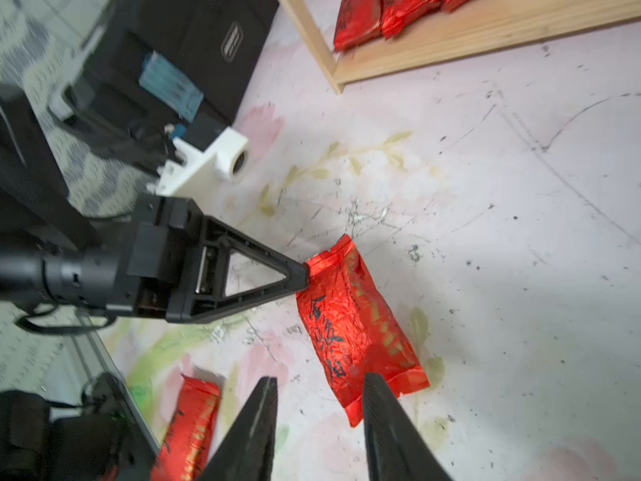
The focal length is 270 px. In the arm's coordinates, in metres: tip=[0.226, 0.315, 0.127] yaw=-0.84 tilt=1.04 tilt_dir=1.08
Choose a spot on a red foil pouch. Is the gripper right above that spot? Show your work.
Red foil pouch: pixel (359, 21)
Spot straight below the gripper: (403, 388)
Offset right in the picture: about 0.012 m (measured in the arm's xy plane; from this camera angle, the point appears left of the landing spot)
Offset up in the picture: about 0.318 m
Picture right, in the arm's axes = (cos(yaw), sin(yaw)) = (cos(-0.84), sin(-0.84)) = (0.667, -0.745)
Picture up, in the arm's axes = (-sin(yaw), cos(yaw)) = (0.745, 0.667)
Move = offset right * picture right + offset up * picture up = 0.012 * (0.667, -0.745) + 0.318 * (0.745, 0.667) = (0.245, 0.203) m
New position = tip + move = (0.226, 0.315) + (0.245, 0.203) = (0.471, 0.518) m
Distance to move = sqrt(0.245^2 + 0.203^2) = 0.318 m
Lined up (within 0.02 m)? 0.318 >= 0.02, so no
